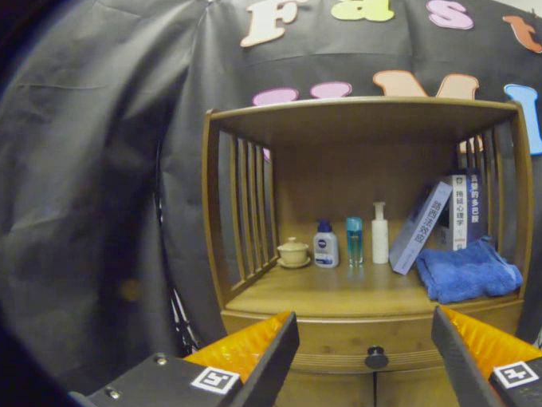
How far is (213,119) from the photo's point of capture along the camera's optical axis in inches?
17.95

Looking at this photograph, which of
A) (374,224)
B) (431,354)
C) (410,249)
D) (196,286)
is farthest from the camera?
(196,286)

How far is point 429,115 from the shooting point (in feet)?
1.259

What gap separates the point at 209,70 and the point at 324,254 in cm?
81.0

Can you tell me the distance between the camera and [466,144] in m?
0.515

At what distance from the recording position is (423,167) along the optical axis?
624mm

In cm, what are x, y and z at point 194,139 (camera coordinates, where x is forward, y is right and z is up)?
(82.1, -26.9, 23.5)

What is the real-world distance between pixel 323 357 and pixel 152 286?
2.062 ft

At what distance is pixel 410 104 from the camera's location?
350mm

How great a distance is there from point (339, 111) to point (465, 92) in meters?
0.547

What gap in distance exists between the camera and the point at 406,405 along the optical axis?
1.062 feet

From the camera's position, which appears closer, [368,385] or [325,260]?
[368,385]

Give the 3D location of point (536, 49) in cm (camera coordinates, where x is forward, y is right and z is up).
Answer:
(44.1, 94.9, 78.7)

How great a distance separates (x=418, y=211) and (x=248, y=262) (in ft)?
1.394

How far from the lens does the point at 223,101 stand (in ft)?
2.698

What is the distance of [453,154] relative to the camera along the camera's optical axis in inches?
23.21

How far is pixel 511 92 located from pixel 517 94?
29 millimetres

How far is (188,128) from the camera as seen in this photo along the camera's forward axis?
0.822 meters

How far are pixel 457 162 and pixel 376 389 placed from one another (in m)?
0.678

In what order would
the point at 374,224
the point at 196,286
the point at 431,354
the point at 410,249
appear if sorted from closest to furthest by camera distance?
the point at 431,354, the point at 410,249, the point at 374,224, the point at 196,286

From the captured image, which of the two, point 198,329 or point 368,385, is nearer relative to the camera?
point 368,385

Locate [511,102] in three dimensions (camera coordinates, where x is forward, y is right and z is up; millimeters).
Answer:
(274, 386, 218)

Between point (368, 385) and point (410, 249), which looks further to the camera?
point (410, 249)
